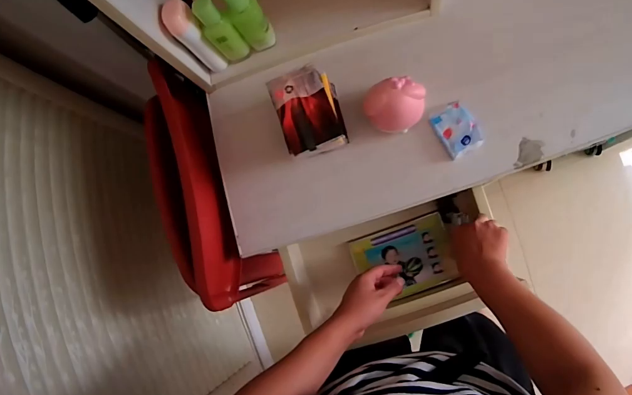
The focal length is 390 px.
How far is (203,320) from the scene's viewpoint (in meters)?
1.036

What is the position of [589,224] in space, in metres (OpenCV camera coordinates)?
(0.976, 0.121, 1.143)

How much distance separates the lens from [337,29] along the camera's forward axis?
55.7cm

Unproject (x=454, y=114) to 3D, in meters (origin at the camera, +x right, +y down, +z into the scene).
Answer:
(0.197, -0.119, 0.519)

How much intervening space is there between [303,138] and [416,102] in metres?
0.158

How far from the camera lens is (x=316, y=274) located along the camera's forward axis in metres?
0.718

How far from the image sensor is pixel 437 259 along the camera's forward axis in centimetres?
66.0

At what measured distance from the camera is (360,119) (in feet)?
1.867

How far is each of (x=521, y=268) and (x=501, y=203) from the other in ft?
0.849

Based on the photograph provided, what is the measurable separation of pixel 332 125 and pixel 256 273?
382 mm

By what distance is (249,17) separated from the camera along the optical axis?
498 mm

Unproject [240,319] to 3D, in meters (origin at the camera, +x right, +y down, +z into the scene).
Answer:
(-0.263, 0.411, 1.248)

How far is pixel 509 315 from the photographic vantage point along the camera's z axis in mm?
410

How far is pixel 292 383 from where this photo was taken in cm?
40.1

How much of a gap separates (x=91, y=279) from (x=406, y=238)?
0.631m

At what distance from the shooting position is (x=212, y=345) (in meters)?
1.039

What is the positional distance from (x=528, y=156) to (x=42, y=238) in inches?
33.13
